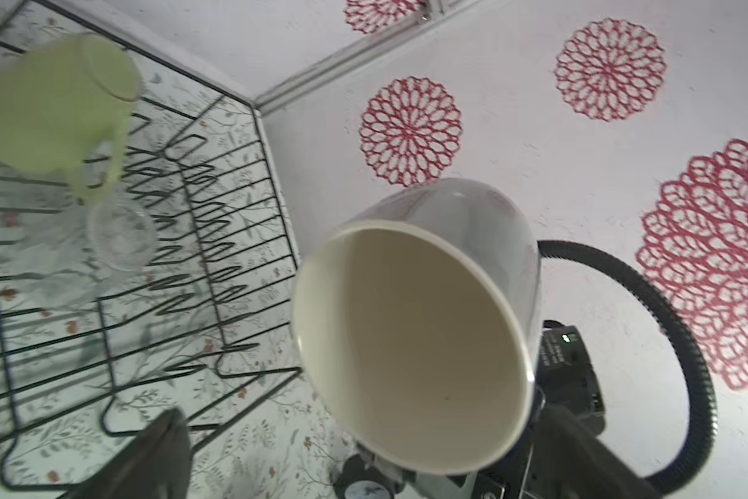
1. Which way must the camera pan, left or right, for the lime-green mug to leave the frame without ever passing the middle?
Right
2. To make more packing room between the gripper and the lime-green mug, which direction should the lime-green mug be pushed, as seen from the camera, right or left?
Left
